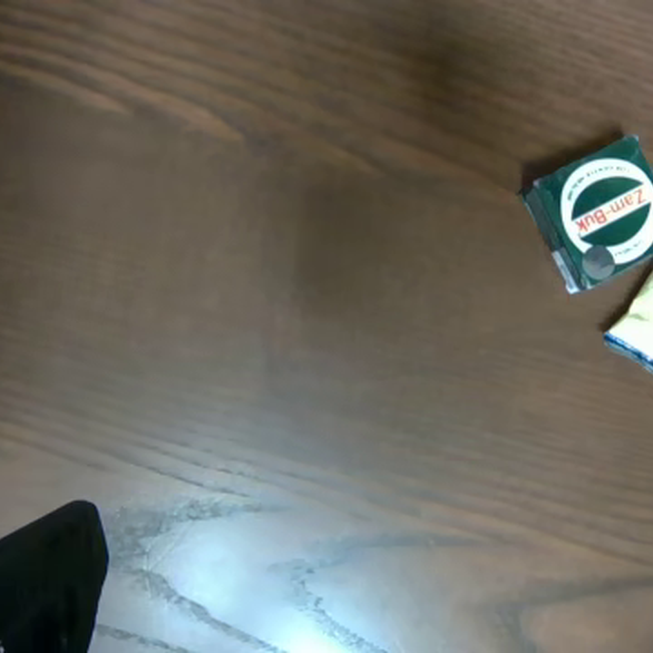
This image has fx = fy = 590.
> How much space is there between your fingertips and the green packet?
Approximately 259 mm.
